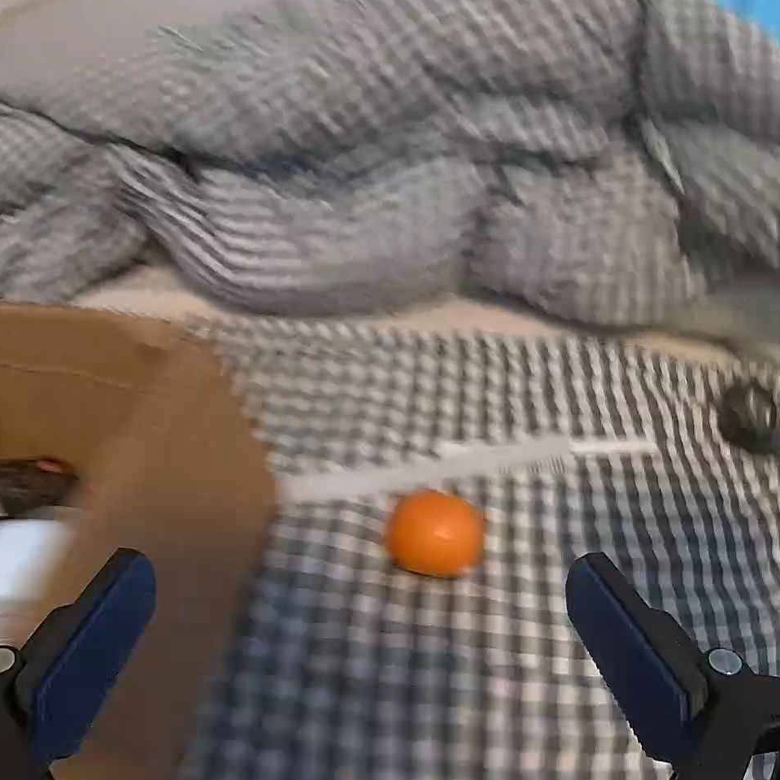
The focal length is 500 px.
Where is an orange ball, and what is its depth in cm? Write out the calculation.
Location: (434, 533)
Endpoints: (387, 524), (484, 544)
Size in the image = sqrt((484 - 387)^2 + (544 - 524)^2) = 99 px
Physical size ≈ 5.5 cm
Depth = focal length * physical size / size in the image = 500 * 5.5 / 99 = 27.8 cm
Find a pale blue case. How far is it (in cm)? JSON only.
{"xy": [14, 559], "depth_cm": 16.8}
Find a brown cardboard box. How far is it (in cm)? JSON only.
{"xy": [185, 425], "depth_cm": 18.8}
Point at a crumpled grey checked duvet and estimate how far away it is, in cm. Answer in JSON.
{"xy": [420, 181], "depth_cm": 40.3}
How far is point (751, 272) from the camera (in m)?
0.373
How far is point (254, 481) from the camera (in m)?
0.242
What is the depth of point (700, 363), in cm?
40.5
